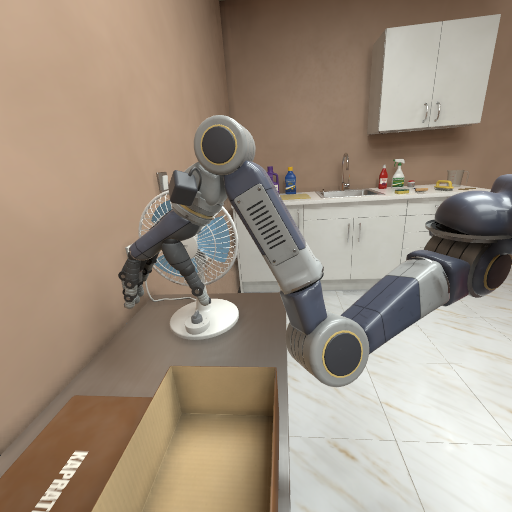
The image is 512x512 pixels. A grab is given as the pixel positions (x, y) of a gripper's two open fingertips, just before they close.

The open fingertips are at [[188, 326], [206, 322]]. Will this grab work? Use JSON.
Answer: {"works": false, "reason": "slips"}

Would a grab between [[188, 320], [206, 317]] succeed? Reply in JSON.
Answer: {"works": true}

